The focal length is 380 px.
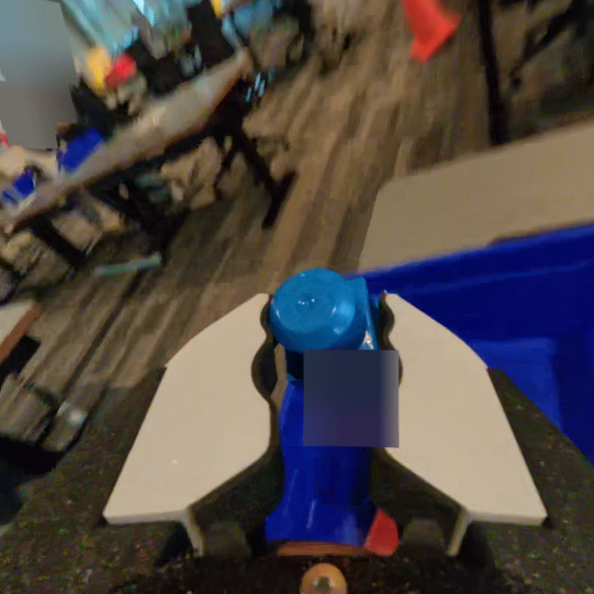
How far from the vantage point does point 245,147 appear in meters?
2.368

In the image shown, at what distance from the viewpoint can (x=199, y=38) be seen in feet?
9.066

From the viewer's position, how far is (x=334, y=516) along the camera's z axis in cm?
27.2

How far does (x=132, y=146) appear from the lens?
7.374ft

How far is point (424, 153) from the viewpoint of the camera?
2.051 metres

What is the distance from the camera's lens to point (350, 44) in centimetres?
394.3

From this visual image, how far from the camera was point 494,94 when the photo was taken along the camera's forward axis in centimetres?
168.4

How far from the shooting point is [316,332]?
0.353 ft

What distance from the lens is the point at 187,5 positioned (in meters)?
2.698

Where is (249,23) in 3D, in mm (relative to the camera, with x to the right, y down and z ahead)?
(-485, -3160, 4869)

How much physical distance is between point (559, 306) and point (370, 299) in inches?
8.63

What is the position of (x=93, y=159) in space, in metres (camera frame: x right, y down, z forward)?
(-1.242, -0.834, 2.603)

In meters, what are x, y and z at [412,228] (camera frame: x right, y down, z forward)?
(0.150, -0.082, 0.471)

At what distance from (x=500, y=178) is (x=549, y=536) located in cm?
47.9
